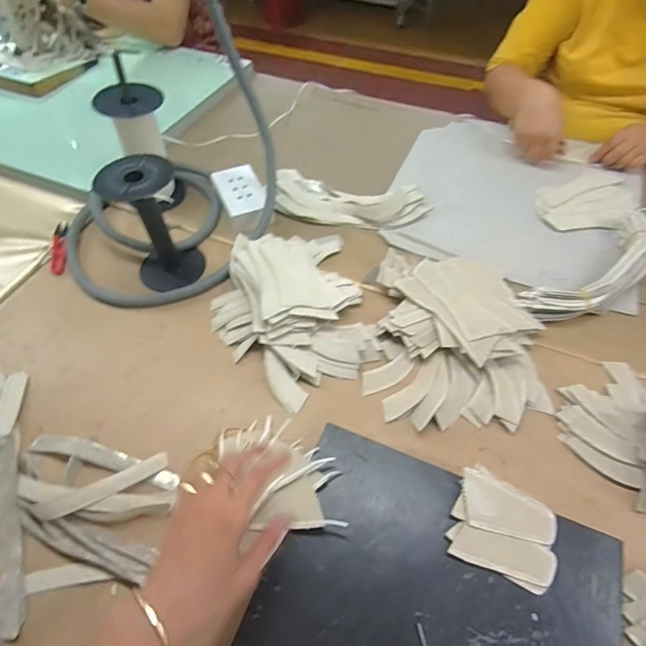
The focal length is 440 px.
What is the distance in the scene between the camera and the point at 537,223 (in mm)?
711

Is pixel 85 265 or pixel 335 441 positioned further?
pixel 85 265

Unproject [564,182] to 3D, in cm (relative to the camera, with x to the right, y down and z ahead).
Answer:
(41.4, -24.1, 75.2)

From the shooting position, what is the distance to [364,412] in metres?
0.521

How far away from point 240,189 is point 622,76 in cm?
70.1

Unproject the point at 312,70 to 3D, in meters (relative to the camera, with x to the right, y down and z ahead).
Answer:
(-0.050, -1.207, 2.099)

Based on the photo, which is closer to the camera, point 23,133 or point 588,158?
point 588,158

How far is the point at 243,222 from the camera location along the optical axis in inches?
27.20

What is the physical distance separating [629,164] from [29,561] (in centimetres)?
101.2

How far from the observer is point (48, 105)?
2.856 feet

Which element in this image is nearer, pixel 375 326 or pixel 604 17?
pixel 375 326

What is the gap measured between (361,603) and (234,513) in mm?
159

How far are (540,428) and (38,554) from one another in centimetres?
54.1

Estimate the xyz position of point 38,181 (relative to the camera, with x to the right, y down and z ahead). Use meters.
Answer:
(-0.532, -0.265, 0.823)

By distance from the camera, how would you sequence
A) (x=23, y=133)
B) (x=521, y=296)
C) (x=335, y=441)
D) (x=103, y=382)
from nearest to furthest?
(x=335, y=441)
(x=103, y=382)
(x=521, y=296)
(x=23, y=133)

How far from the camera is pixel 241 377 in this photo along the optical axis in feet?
1.792

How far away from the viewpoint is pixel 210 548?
31.0cm

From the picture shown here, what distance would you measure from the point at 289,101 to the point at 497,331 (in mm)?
664

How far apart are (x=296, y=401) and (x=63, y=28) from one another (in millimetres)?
989

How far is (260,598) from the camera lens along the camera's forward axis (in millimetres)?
393

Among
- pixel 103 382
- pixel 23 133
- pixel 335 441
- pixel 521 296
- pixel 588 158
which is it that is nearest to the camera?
pixel 335 441

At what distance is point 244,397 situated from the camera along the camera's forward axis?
1.745 feet

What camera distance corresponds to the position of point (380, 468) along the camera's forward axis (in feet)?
1.518
